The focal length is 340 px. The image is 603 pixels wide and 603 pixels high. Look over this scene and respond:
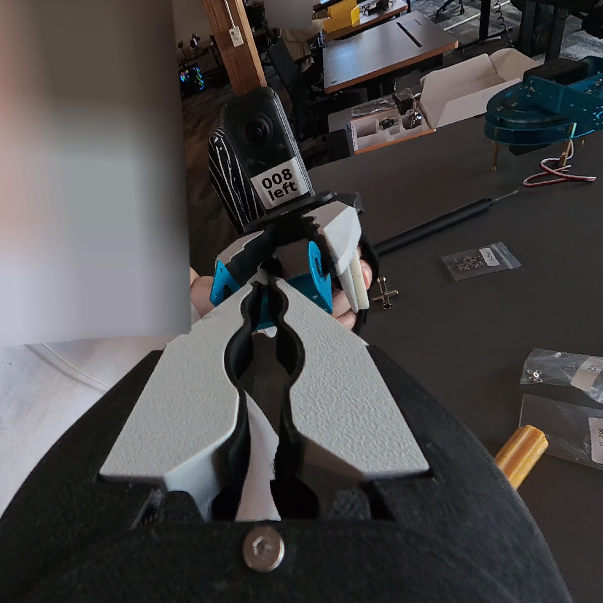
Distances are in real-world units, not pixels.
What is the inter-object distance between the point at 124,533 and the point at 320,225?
0.460 ft

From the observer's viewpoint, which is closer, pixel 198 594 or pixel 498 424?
pixel 198 594

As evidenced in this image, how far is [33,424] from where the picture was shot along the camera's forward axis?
0.624ft

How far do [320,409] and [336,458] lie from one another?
0.013 metres

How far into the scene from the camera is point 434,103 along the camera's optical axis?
149.2 centimetres

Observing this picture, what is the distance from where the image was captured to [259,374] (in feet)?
1.210

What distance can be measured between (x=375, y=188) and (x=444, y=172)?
0.095 m

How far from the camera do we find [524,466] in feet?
0.721

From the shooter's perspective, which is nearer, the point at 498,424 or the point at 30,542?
the point at 30,542

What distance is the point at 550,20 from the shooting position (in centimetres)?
312.0

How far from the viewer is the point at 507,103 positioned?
0.438 meters

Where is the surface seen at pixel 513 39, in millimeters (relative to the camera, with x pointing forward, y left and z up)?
(3908, -2188, 2732)

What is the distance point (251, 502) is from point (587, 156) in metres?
0.539

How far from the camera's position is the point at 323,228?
155 millimetres

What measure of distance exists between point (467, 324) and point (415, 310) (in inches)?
1.87

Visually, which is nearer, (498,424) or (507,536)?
(507,536)

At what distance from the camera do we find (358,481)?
2.51 inches

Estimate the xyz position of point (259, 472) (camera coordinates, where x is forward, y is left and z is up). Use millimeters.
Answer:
(286, 38, -149)

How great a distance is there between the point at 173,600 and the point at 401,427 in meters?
0.051

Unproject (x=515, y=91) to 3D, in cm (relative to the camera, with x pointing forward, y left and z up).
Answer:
(45.1, -25.7, 25.4)

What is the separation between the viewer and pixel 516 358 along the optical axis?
0.292 metres
